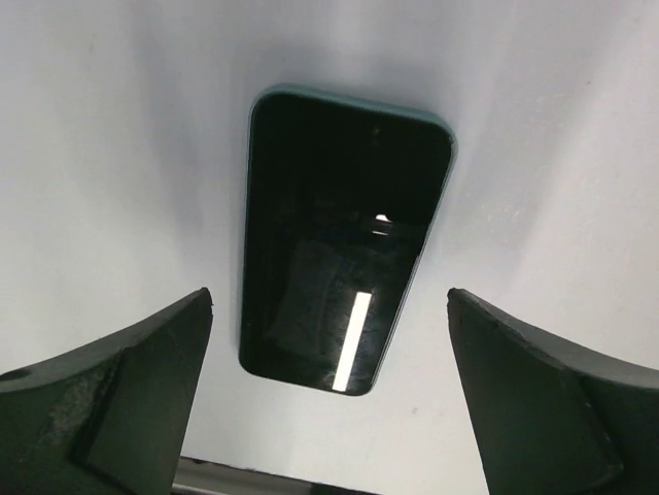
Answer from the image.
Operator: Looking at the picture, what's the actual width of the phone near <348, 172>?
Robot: about 2.7 in
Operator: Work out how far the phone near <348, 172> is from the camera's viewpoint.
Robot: about 5.6 in
